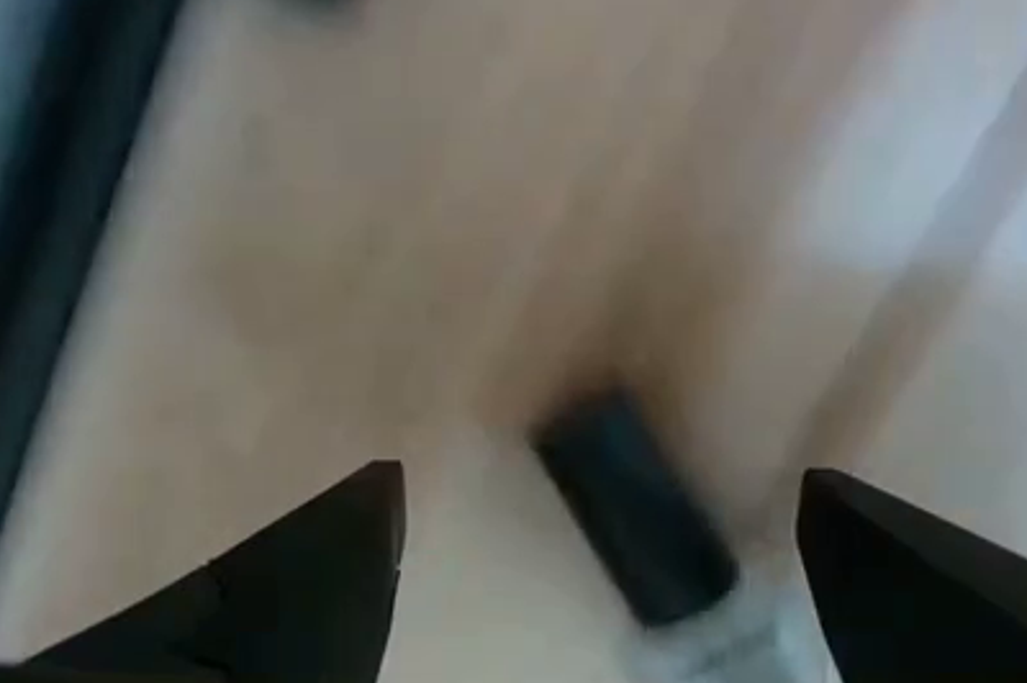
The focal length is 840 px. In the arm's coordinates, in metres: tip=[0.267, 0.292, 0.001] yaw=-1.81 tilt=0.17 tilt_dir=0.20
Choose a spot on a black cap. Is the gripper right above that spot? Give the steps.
Black cap: at (679, 586)
Going straight down, the gripper lands at: (599, 455)
Gap right in the picture ≈ 0.013 m
Gap up in the picture ≈ -0.020 m
Picture right, in the arm's axes = (cos(yaw), sin(yaw)) = (cos(-1.81), sin(-1.81)) = (-0.237, -0.972)
Picture up, in the arm's axes = (-sin(yaw), cos(yaw)) = (0.972, -0.237)
Move = gap right · picture right + gap up · picture up = 0.013 · (-0.237, -0.972) + (-0.020) · (0.972, -0.237) = (-0.023, -0.008) m
Target = tip + move = (0.267, 0.292) + (-0.023, -0.008) = (0.244, 0.284) m
Length of the move = √((-0.023)² + (-0.008)²) = 0.024 m
Lined up (within 0.02 m)? 0.024 ≥ 0.02, so no
